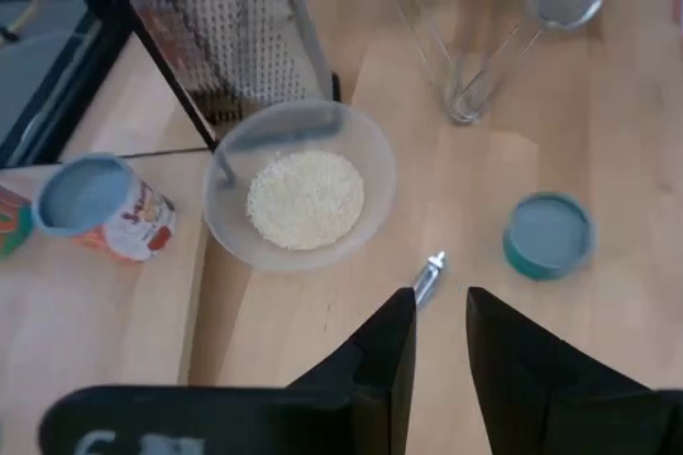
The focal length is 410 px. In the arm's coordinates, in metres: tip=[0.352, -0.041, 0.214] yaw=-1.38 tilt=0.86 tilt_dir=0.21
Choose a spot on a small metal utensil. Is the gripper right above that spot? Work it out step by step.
Small metal utensil: pixel (428, 274)
Spot straight below the gripper: (423, 402)
Offset right in the picture ≈ 0.006 m
Offset up in the picture ≈ 0.090 m
Picture right, in the arm's axes = (cos(yaw), sin(yaw)) = (cos(-1.38), sin(-1.38)) = (0.190, -0.982)
Picture up, in the arm's axes = (-sin(yaw), cos(yaw)) = (0.982, 0.190)
Move = offset right × picture right + offset up × picture up = 0.006 × (0.190, -0.982) + 0.090 × (0.982, 0.190) = (0.090, 0.011) m
New position = tip + move = (0.352, -0.041) + (0.090, 0.011) = (0.442, -0.030) m
Length of the move = √(0.090² + 0.011²) = 0.091 m
Lined up (within 0.02 m)? 0.091 ≥ 0.02, so no
